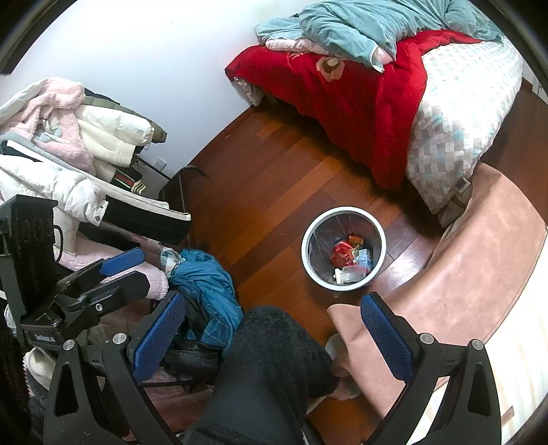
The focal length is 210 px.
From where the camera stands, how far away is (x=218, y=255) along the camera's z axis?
110.6 centimetres

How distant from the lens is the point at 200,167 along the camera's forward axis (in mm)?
1507

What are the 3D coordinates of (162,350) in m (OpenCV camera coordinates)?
(-0.050, 0.054, 0.077)

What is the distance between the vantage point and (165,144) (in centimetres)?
132.4

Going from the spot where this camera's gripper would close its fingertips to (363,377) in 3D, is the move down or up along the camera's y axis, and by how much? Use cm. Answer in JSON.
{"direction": "down", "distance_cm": 21.6}

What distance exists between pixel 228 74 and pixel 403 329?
162.5 cm

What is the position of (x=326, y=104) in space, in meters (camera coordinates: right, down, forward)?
(0.208, -0.494, 0.688)

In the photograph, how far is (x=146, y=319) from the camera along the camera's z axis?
3.10 inches

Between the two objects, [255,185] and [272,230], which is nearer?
[272,230]

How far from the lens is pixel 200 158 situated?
1524 mm

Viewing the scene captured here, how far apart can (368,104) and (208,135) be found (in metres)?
1.291

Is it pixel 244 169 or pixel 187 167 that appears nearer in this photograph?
pixel 244 169

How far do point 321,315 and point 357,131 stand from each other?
0.700 meters

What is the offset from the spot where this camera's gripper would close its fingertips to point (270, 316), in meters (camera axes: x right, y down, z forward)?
(-0.005, 0.139, 0.293)

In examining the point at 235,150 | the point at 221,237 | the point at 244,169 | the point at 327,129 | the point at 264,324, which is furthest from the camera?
the point at 235,150

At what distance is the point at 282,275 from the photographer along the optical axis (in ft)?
2.946

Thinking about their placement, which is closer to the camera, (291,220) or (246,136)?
(291,220)

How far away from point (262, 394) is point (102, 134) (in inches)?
42.05

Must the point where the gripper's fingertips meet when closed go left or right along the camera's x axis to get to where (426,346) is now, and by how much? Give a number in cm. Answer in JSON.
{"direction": "right", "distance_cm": 5.9}

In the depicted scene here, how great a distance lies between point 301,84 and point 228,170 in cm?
75.7

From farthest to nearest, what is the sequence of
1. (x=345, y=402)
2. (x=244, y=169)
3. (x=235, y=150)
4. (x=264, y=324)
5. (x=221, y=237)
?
1. (x=235, y=150)
2. (x=244, y=169)
3. (x=221, y=237)
4. (x=345, y=402)
5. (x=264, y=324)

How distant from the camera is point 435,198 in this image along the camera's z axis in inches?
19.11

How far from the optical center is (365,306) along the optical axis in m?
0.101

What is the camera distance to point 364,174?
2.867 ft

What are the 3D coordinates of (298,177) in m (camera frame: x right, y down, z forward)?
(0.135, -0.279, 1.043)

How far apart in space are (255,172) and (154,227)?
66.0cm

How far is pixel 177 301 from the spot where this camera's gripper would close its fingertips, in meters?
0.059
